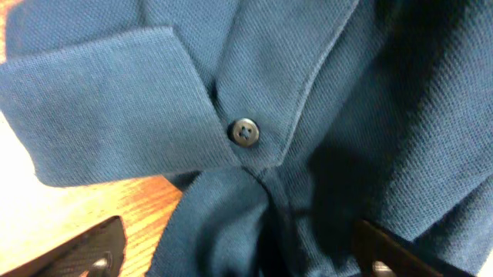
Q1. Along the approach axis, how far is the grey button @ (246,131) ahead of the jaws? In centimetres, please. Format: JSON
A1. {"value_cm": 1.9}

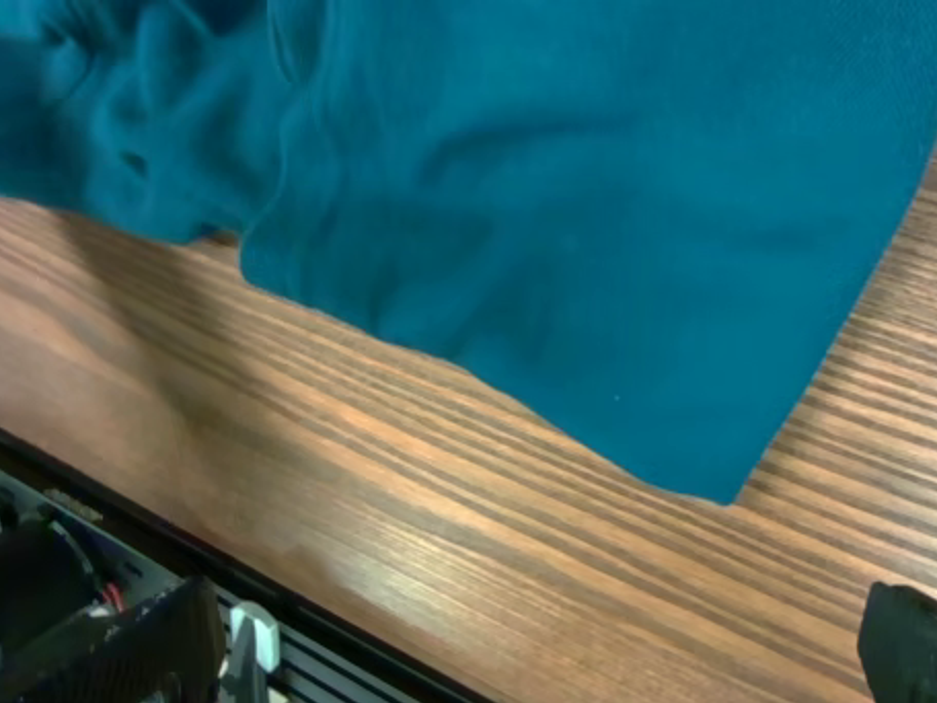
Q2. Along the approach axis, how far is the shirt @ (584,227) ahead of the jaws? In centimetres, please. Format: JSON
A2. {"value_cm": 13.6}

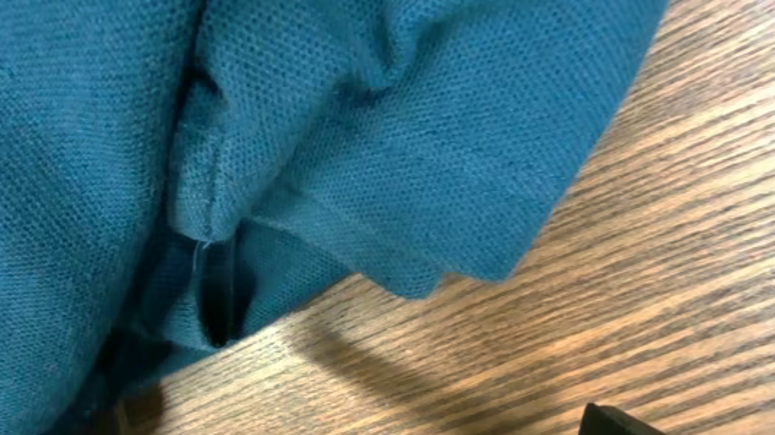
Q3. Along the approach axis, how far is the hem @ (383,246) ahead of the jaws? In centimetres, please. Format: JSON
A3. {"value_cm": 1.1}

